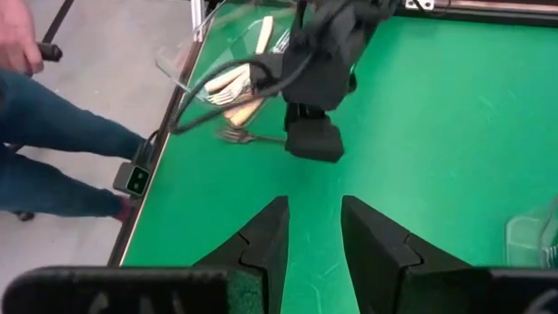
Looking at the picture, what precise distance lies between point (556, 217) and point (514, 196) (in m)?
0.058

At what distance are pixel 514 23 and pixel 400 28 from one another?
0.205 m

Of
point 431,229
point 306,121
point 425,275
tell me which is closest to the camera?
point 425,275

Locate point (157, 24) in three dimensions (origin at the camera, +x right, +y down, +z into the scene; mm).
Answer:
(-753, -820, 1835)

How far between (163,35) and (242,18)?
1.381 metres

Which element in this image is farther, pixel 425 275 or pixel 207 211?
pixel 207 211

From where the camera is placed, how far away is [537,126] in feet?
1.550

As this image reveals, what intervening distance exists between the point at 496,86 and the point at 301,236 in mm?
426

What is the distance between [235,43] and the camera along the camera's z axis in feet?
2.003

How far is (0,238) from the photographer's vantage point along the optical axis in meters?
1.436

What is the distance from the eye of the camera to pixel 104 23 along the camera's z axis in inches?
75.29

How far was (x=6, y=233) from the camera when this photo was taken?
1442 millimetres

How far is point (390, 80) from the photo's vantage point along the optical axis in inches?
21.10

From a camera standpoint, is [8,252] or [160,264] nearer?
[160,264]

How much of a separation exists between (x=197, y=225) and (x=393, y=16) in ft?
1.789

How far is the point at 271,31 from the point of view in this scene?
60.3 cm

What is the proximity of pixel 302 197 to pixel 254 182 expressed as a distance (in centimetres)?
8.6

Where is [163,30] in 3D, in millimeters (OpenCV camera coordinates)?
(-702, -769, 1807)

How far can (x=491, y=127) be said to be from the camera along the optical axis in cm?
48.2

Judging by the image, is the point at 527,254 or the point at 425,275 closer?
the point at 425,275

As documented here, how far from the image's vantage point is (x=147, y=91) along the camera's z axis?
1.645 m

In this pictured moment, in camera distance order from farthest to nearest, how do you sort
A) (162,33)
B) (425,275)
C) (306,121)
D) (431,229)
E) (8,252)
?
(162,33), (8,252), (431,229), (306,121), (425,275)

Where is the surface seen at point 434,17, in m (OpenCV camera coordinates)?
(0.303, -0.271, 0.568)
